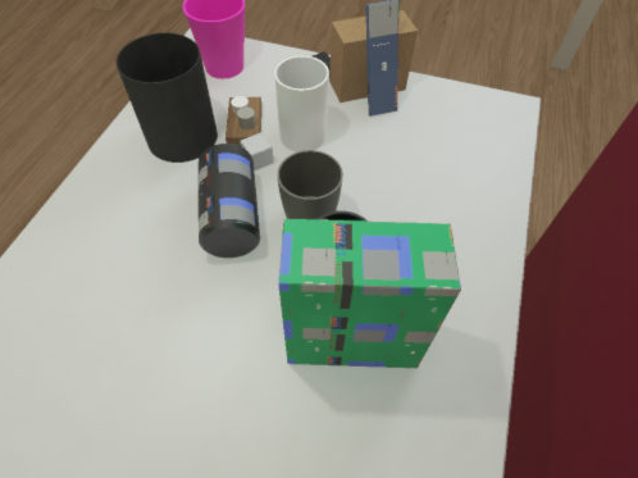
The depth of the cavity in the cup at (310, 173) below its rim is 69 mm.
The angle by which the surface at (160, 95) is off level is 90°.
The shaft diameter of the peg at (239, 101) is 22 mm.
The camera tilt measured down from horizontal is 56°.
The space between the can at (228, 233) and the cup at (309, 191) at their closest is 27 mm.
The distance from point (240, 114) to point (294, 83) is 80 mm.
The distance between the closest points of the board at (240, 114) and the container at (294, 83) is 26 mm.
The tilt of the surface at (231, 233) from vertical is 1°.
